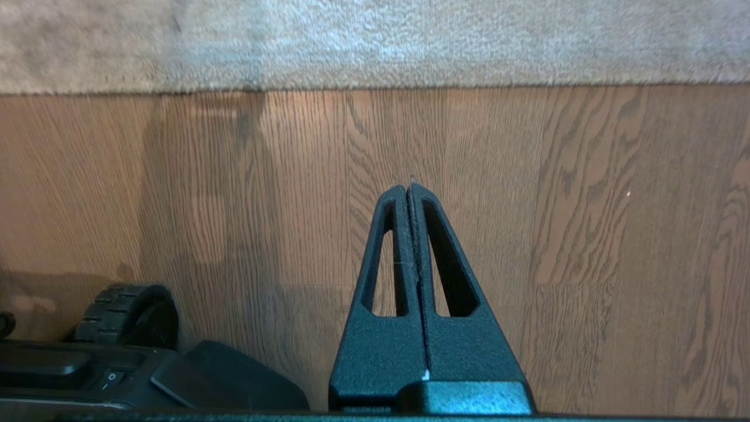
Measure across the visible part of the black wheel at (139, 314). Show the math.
Real size ≈ 11.4 cm
Endpoints: (85, 311), (177, 317)
Size in pixels = √((177 - 85)² + (317 - 311)²) = 92 px
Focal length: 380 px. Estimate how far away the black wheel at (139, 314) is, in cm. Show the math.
Depth = focal length × real size / size in pixels = 380 × 11.4 / 92 = 47.1 cm
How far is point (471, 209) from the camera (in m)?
0.505
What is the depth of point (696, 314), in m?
0.546
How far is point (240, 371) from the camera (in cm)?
49.7
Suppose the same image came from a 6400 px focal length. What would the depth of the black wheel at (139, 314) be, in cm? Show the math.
Depth = focal length × real size / size in pixels = 6400 × 11.4 / 92 = 793.0 cm
